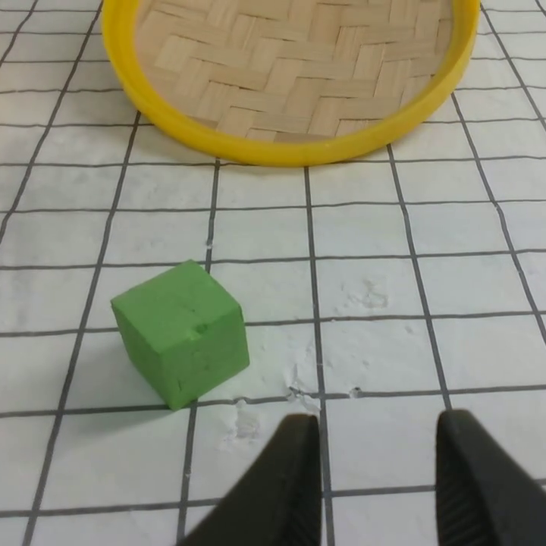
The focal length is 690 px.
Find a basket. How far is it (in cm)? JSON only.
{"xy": [279, 82], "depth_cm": 39.8}
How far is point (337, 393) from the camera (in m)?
0.265
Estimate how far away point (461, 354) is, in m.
0.282
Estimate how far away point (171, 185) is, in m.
0.360
